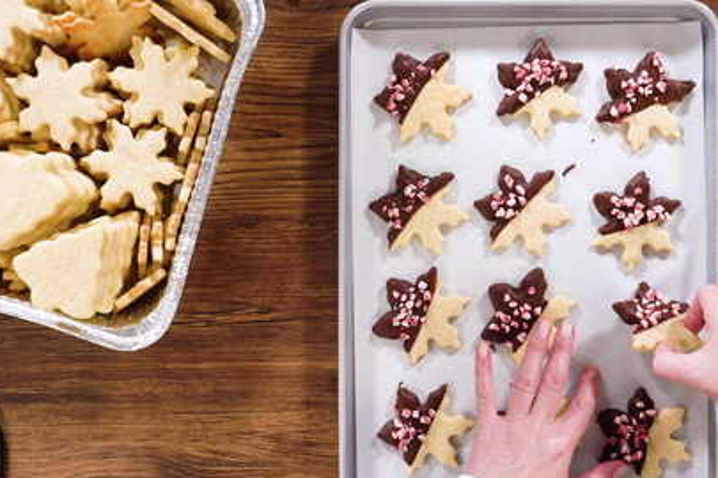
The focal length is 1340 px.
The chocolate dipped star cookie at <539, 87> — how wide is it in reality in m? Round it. 0.08m, roughly.
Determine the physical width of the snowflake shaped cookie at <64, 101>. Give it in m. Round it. 0.07m
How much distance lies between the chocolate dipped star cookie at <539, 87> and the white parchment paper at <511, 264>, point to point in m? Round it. Approximately 0.16m.
